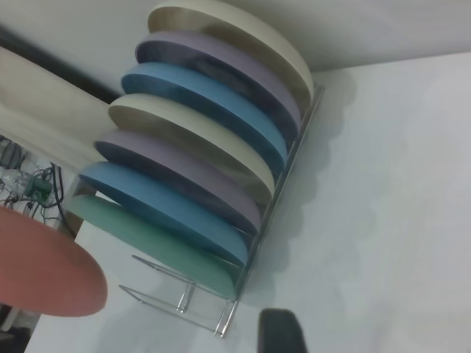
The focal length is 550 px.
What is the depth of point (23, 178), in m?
1.723
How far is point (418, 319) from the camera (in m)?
0.426
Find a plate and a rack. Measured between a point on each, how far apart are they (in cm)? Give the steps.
Plate: at (196, 52), depth ≈ 49.5 cm
Rack: at (218, 319), depth ≈ 61.2 cm
Difference across the image ≈ 26.6 cm
Depth difference = 61.2 − 49.5 = 11.7 cm
Distance = √(difference across the image² + depth difference²) = √(26.6² + 11.7²) = 29.1 cm
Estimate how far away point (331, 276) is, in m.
0.510
